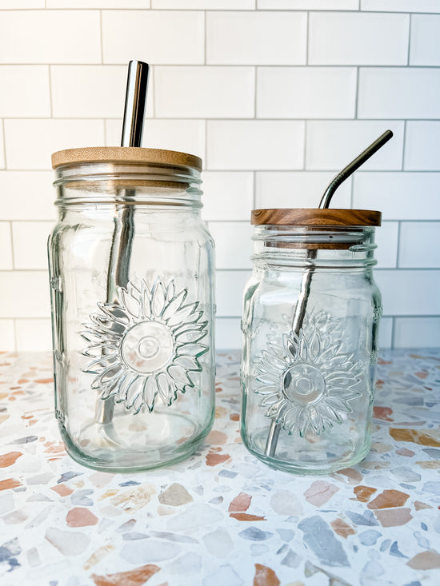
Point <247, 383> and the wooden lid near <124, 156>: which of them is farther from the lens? Point <247, 383>
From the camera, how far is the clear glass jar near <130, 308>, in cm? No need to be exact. About 40 cm
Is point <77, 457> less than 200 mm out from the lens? No
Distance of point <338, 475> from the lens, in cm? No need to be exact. About 39 cm
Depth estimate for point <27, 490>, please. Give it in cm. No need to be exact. About 38 cm
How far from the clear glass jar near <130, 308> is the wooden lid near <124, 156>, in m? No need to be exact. About 0.09 m
